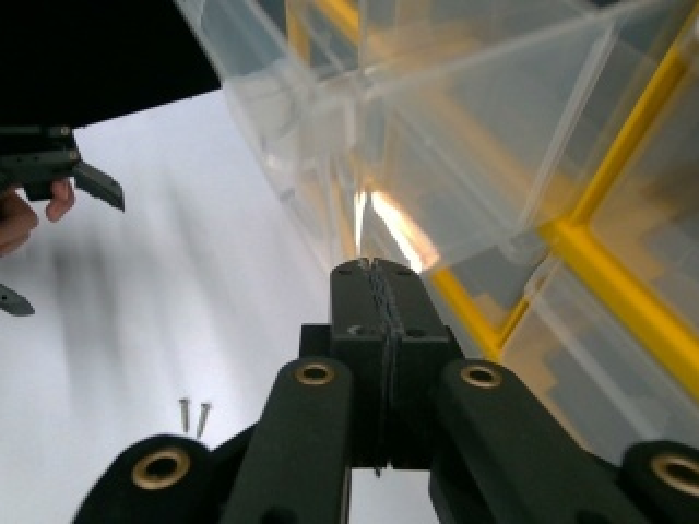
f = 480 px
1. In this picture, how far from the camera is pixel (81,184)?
33.2 cm
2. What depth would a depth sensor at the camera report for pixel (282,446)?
5.6 cm
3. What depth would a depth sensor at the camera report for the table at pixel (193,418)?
34.7 cm
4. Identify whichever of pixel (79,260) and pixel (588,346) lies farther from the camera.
pixel (79,260)
